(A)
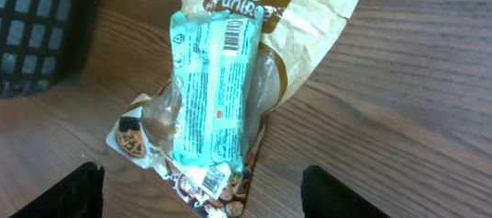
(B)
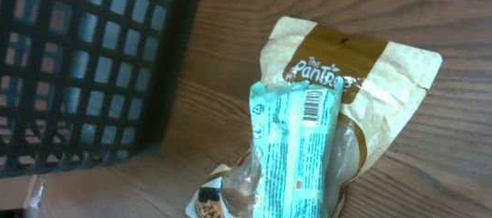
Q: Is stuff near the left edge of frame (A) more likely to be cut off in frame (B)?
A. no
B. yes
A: A.
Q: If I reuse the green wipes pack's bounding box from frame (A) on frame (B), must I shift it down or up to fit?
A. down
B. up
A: A.
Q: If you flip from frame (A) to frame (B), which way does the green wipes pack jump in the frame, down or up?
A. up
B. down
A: B.
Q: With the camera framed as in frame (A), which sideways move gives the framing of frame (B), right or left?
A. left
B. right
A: A.
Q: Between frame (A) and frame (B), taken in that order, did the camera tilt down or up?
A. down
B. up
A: B.
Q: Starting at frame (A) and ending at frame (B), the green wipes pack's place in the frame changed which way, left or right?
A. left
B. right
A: B.
